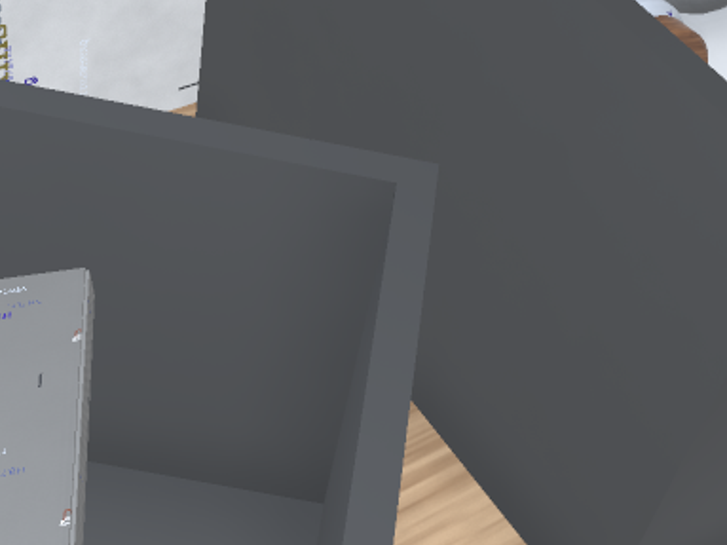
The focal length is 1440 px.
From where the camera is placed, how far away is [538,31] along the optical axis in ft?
1.452

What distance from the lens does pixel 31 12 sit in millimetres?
859

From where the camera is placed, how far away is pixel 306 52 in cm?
56.8

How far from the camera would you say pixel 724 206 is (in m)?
0.399

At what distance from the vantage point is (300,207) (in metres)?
0.436

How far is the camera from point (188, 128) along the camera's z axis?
1.399 ft
